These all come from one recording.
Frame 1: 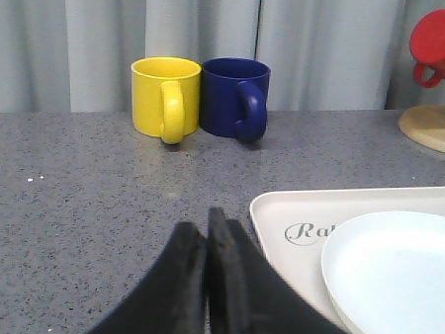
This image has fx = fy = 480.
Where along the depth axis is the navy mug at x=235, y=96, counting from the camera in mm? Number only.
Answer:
584
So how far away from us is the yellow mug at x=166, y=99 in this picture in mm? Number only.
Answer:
554
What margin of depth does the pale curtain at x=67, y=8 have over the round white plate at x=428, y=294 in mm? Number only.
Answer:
216
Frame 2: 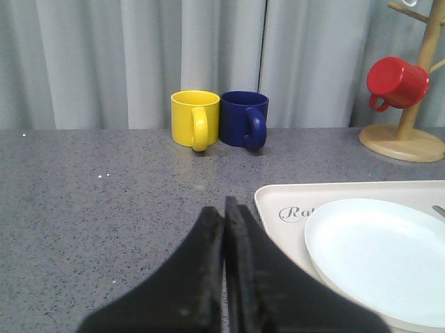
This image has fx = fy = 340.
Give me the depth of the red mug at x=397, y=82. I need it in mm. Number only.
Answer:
532
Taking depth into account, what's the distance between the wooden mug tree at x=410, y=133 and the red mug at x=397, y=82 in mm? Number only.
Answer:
150
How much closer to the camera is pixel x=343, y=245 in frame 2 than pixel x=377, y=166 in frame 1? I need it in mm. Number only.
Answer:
181
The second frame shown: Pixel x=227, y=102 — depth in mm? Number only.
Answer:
592
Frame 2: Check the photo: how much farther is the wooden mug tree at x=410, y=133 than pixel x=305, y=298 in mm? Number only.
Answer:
573
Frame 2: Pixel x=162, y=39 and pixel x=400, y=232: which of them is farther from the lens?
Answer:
pixel x=162, y=39
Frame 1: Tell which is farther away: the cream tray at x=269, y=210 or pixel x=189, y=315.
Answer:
cream tray at x=269, y=210
